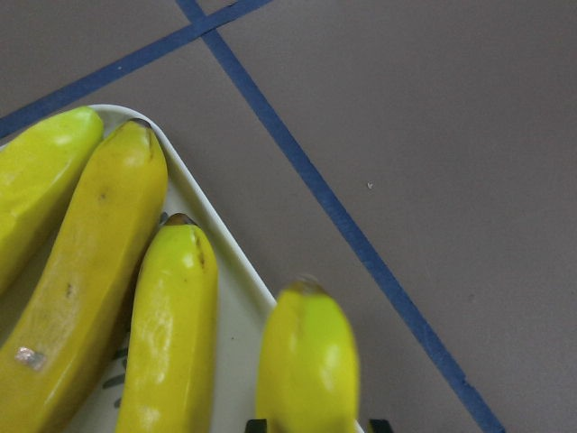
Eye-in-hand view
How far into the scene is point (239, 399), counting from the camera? 202 millimeters
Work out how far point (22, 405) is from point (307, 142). 179 millimeters
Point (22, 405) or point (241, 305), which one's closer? point (22, 405)
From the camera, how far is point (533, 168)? 252 millimeters
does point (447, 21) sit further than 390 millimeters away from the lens no
